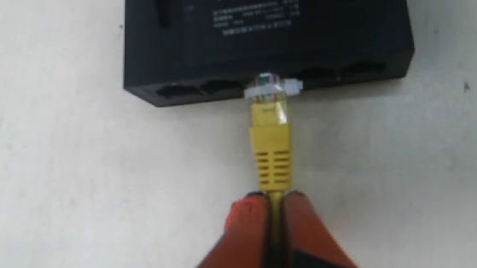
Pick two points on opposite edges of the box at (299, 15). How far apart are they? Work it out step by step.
Actual size ≈ 8.1 cm
Edge pixels: (125, 15), (408, 15)
Apparent size = 408 − 125 = 283 px
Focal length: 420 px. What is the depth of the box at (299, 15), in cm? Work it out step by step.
Distance from the camera = focal length × actual size ÷ apparent size = 420 × 8.1 ÷ 283 = 12.0 cm
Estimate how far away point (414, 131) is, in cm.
12.8
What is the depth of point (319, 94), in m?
0.136
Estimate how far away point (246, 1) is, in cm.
11.9
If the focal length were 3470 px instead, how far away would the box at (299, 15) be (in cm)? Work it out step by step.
Distance from the camera = focal length × actual size ÷ apparent size = 3470 × 8.1 ÷ 283 = 99.3 cm
